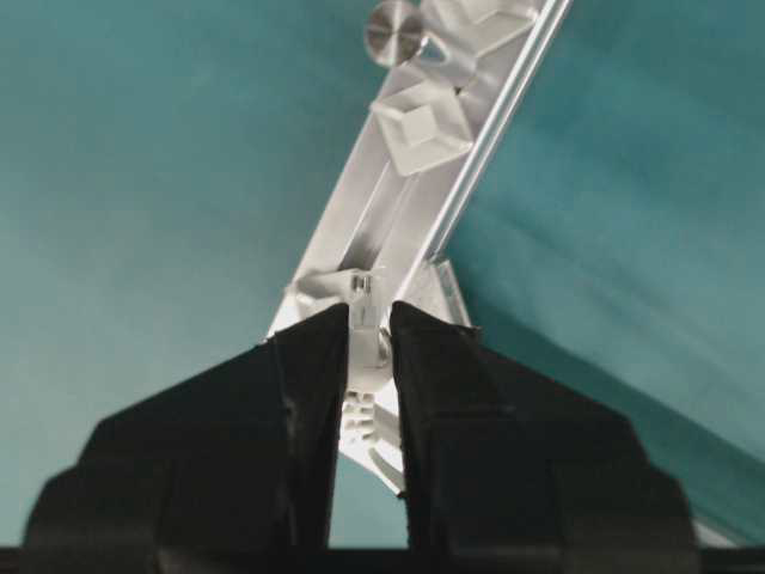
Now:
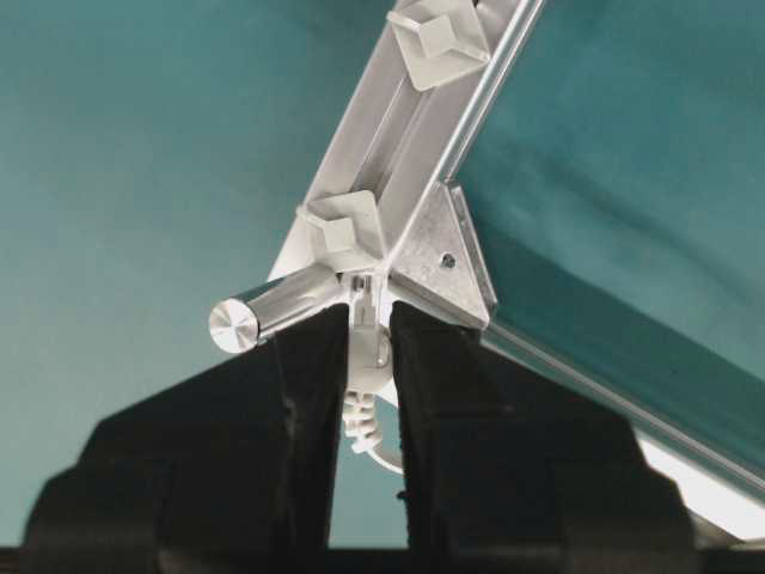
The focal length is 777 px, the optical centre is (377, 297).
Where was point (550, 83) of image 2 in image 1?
[534, 160]
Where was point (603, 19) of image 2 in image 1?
[584, 99]
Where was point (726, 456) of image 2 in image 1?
[713, 526]
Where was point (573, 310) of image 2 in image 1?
[560, 380]
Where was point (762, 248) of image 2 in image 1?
[744, 321]
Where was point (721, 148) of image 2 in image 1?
[702, 225]
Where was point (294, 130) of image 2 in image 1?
[288, 203]
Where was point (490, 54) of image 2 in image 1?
[473, 141]
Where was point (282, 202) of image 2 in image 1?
[277, 272]
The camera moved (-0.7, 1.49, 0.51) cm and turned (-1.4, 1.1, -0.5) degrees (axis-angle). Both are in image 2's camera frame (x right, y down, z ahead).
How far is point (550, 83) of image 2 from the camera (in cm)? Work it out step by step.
Same point in image 1: (534, 160)
Lens distortion: small
Corrected for the turn = (534, 160) rotated by (1.4, -1.1, 0.5) degrees = (520, 142)
Parallax in y = 142 - 83 = 59 px
Pixels from centre = 142 - 297 = -155 px
Depth = (focal length * move down - pixels from centre * move ahead) / parallax = (777 * 1.49 - (-155) * 0.51) / 59 = (1157.73 - (-79.05)) / 59 = 1236.78 / 59 = 21.0 cm
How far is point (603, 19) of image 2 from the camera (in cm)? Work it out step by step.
Same point in image 1: (584, 99)
Lens distortion: small
Corrected for the turn = (584, 99) rotated by (1.4, -1.1, 0.5) degrees = (571, 81)
Parallax in y = 81 - 19 = 62 px
Pixels from centre = 81 - 297 = -216 px
Depth = (focal length * move down - pixels from centre * move ahead) / parallax = (777 * 1.49 - (-216) * 0.51) / 62 = (1157.73 - (-110.16)) / 62 = 1267.89 / 62 = 20.4 cm
